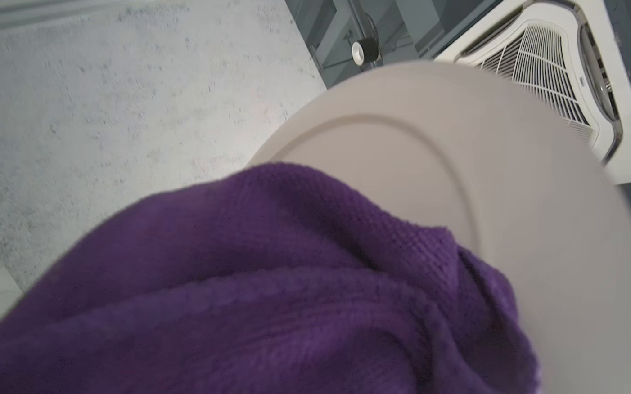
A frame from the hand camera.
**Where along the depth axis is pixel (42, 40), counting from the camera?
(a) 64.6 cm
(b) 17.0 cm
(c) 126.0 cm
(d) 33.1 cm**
(a)

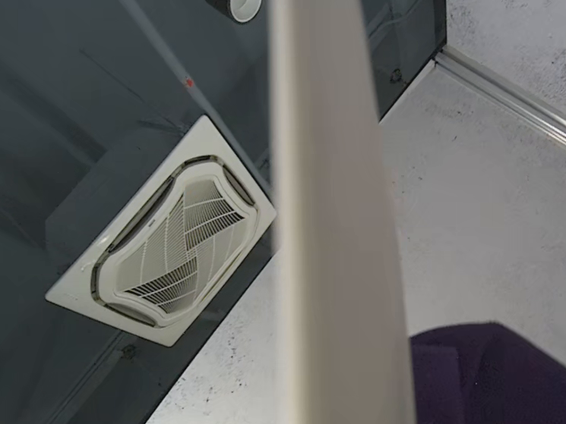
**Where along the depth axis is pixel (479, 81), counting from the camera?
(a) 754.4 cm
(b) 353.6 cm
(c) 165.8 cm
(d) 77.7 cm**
(d)

